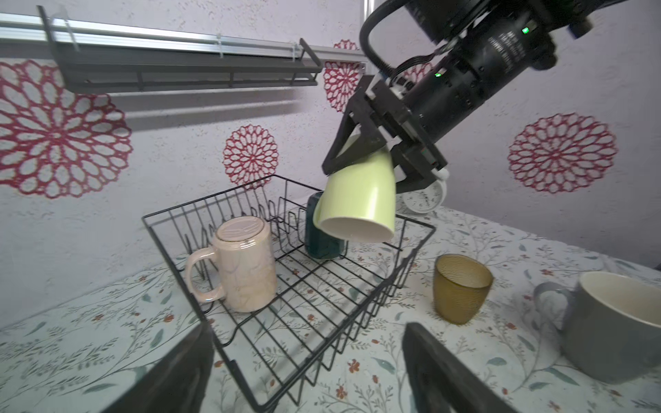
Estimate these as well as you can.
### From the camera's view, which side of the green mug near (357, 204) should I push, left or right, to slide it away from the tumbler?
Right.

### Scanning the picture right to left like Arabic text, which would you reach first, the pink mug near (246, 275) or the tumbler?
The tumbler.

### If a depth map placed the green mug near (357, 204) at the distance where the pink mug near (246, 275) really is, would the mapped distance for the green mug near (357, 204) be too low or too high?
Too high.

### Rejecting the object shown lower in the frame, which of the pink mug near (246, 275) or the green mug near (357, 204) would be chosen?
The green mug.

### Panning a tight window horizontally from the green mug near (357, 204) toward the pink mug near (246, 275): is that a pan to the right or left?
Left.

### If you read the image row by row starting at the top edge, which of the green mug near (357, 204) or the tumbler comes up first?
The green mug.

